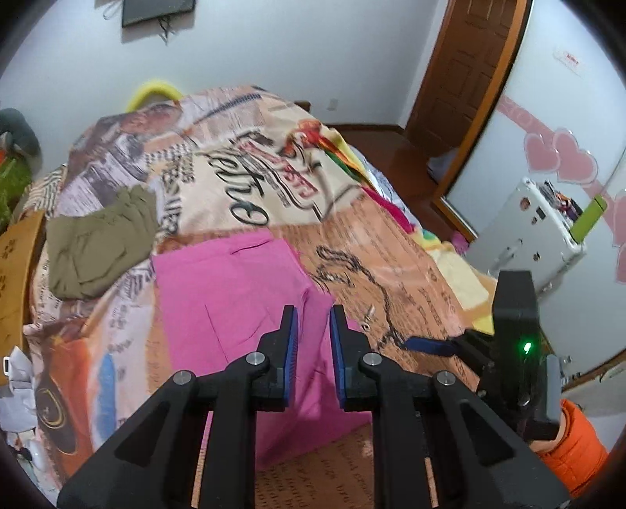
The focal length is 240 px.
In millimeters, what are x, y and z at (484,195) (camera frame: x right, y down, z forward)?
(930, -310, 1049)

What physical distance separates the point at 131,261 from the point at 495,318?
1.376 feet

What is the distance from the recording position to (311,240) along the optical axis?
0.397m

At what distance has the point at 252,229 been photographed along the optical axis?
348 mm

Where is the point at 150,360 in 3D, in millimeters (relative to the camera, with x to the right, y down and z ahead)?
(-163, 106, 180)

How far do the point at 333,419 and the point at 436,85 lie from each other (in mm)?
2336

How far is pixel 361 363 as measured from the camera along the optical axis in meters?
0.075

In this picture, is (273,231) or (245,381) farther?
(273,231)

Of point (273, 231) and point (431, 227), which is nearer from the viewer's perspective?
point (273, 231)

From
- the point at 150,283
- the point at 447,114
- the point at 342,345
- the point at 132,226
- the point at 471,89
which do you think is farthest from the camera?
the point at 447,114

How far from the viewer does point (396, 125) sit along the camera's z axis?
209.6 centimetres

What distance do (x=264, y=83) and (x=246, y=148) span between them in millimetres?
1125

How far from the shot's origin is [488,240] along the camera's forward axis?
83.4cm

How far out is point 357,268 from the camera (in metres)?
0.366

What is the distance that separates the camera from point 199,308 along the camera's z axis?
0.210 meters

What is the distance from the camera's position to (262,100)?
55.6 centimetres

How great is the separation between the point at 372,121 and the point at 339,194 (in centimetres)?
196.2

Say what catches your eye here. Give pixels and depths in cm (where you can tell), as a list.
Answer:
- brown door [462, 71]: 123.1 cm
- orange sleeve [575, 443]
- white box [528, 227]
- wooden board [16, 266]
- printed bedspread [411, 266]: 35.1 cm
- olive green garment [102, 243]
